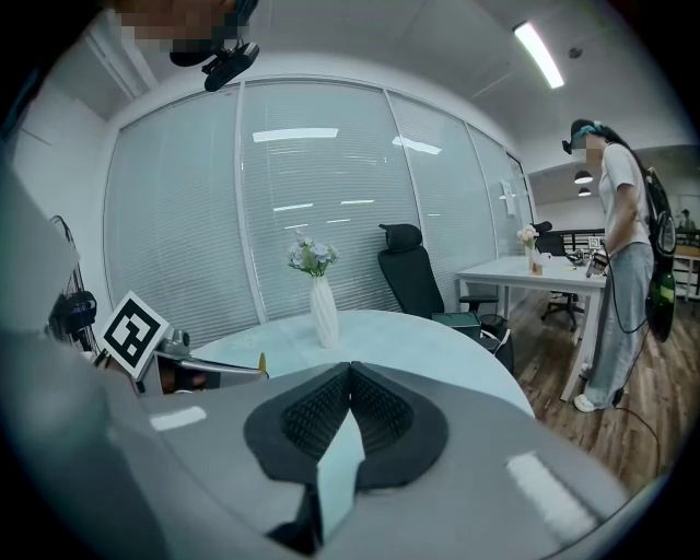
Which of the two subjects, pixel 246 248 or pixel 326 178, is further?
pixel 326 178

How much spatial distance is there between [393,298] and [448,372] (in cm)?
74.1

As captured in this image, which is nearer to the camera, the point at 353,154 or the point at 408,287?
the point at 408,287

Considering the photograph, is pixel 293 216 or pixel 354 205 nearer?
pixel 293 216

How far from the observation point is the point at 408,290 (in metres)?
0.79

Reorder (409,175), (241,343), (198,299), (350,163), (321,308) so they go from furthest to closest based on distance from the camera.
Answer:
(409,175), (350,163), (198,299), (241,343), (321,308)

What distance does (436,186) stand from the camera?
3.537 ft

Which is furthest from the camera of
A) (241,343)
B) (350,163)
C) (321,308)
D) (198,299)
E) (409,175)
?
(409,175)

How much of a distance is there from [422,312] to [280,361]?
692 millimetres

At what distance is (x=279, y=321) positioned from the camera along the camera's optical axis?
2.516 ft

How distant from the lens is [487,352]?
0.958 ft

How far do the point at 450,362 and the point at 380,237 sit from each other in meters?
0.78

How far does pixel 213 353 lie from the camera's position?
48.7 centimetres

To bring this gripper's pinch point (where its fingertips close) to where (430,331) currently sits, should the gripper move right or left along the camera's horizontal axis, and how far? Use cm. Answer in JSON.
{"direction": "right", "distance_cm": 24.9}

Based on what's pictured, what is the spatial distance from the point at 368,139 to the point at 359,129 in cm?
9.2

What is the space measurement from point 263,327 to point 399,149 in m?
1.40

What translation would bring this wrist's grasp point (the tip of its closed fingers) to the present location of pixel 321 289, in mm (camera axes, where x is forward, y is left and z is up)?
(331, 67, 28)

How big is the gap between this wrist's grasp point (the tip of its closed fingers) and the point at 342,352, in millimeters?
352

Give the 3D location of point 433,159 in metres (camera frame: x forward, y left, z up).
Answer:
(1.061, -0.676, 0.963)

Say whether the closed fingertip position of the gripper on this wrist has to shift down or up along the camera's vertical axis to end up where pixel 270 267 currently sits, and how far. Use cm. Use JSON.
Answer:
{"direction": "up", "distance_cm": 11.6}

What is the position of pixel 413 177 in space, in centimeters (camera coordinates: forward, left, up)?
(100.7, -45.6, 71.5)

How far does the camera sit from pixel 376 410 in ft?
0.24

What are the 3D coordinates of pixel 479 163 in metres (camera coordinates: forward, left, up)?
(1.281, -1.407, 1.252)

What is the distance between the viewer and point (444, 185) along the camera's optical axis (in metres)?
1.11

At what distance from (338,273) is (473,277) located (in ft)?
3.19

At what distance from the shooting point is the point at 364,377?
8.8cm

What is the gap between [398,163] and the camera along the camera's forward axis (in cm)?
96.8
